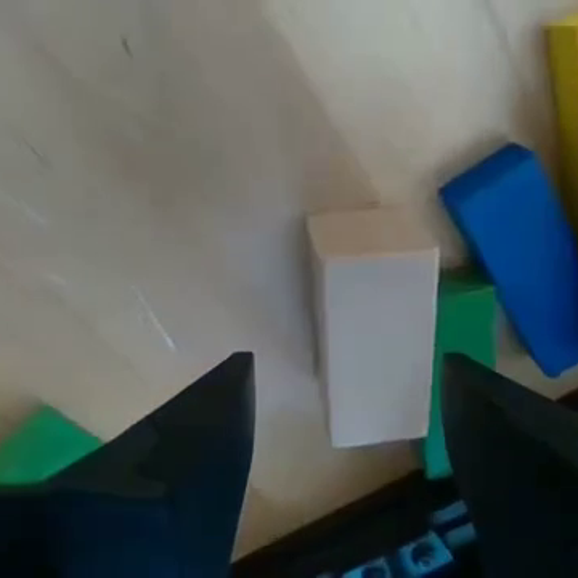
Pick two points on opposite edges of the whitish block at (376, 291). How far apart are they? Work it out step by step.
Real span ≈ 7.0 cm
Endpoints: (370, 207), (389, 442)
Span in pixels = √((389 − 370)² + (442 − 207)²) = 236 px
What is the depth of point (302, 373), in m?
0.175
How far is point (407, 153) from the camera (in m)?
0.142
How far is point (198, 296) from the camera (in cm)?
15.9
